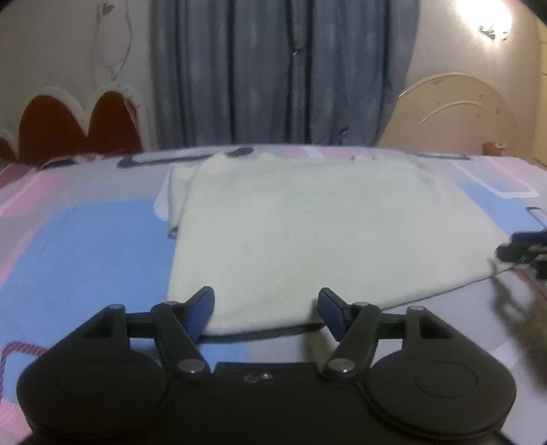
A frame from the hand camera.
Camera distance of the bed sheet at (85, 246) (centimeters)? approximately 20.1 centimeters
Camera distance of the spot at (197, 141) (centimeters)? approximately 117.6 centimeters
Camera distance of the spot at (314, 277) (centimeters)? approximately 17.2 centimeters
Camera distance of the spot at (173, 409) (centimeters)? approximately 4.4 centimeters
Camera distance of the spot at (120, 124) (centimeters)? approximately 109.5 centimeters
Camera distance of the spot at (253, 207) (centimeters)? approximately 23.8 centimeters
